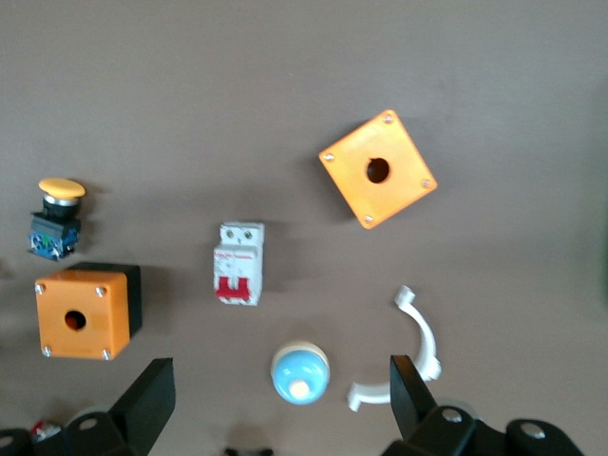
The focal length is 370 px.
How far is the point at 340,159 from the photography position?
313 millimetres

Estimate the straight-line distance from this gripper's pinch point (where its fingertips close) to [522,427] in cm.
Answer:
9.6

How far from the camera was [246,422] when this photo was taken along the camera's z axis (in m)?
0.439

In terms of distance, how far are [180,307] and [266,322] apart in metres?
0.098

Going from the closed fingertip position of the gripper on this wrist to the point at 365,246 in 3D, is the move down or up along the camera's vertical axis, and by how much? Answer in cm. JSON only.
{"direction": "up", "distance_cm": 4.2}

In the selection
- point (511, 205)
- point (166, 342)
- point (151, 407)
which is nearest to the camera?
point (151, 407)

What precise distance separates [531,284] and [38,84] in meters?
0.555

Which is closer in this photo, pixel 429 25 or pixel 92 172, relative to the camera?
pixel 429 25

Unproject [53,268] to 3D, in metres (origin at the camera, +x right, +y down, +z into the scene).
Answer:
(-0.281, 0.043, 0.406)

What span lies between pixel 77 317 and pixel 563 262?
50.5 centimetres

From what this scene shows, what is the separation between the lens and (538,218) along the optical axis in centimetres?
38.1

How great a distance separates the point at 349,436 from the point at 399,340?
0.138 m

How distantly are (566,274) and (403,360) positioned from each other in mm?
350

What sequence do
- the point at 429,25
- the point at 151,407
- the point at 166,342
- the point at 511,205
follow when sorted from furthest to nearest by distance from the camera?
the point at 166,342
the point at 511,205
the point at 429,25
the point at 151,407

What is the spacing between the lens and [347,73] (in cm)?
35.8

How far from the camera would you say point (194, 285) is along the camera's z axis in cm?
40.6

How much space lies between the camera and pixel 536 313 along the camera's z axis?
1.319 ft

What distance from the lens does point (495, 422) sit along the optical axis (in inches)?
16.94

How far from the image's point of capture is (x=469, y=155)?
0.370 m

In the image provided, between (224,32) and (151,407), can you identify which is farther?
(224,32)

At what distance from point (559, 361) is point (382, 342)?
0.202m

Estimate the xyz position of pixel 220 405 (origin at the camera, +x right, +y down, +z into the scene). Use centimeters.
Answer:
(-10.2, 21.0, 43.6)

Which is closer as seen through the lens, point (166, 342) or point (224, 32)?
point (224, 32)

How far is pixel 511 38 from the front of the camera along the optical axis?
1.141 feet

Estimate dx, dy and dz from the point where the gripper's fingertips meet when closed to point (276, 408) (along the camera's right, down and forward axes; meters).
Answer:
(-0.024, 0.152, 0.271)

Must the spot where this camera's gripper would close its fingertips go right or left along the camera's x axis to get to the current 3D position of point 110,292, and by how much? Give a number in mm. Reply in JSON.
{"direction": "left", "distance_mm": 173}

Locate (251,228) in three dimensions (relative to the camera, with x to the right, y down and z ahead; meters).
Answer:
(-0.052, -0.001, 0.351)
